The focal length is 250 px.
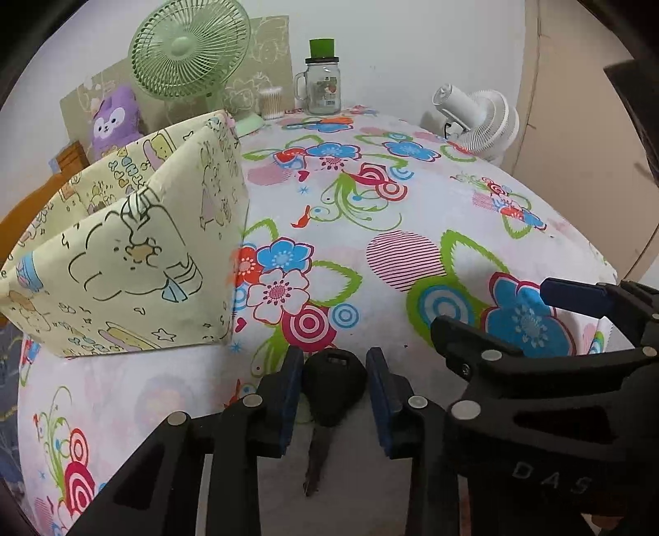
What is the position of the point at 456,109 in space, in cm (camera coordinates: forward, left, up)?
(53.0, -36.1, 51.5)

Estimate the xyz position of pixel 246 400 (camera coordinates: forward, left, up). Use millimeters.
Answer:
(77, 29, -38)

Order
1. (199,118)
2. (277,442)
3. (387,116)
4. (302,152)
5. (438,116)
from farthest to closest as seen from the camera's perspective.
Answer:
(438,116) > (387,116) > (302,152) > (199,118) > (277,442)

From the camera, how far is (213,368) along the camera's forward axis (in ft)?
0.409

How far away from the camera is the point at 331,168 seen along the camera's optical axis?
0.873 feet

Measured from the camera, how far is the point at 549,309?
138 mm

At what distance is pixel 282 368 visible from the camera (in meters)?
0.100

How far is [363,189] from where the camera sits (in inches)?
9.13

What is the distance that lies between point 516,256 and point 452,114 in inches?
25.48

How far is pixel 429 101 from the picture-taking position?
25.31 inches

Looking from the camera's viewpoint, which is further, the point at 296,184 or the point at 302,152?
the point at 302,152

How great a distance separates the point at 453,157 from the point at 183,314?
37.4cm

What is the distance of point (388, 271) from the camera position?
0.538ft

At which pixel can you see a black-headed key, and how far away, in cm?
[332, 390], 10.9 cm

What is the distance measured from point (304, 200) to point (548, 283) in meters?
0.212

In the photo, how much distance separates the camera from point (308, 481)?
0.089m

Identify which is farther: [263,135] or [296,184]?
[263,135]

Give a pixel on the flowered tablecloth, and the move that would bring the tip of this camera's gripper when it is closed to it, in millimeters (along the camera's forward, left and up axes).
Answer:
(412, 231), offset (60, -64, 80)

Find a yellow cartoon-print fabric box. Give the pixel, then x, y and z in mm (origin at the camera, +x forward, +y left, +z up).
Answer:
[136,264], at (74, 73, 9)

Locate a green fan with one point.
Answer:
[190,54]

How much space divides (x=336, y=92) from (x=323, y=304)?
0.503 metres

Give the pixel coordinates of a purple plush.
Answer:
(113, 120)

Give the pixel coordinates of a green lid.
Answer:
(322, 48)
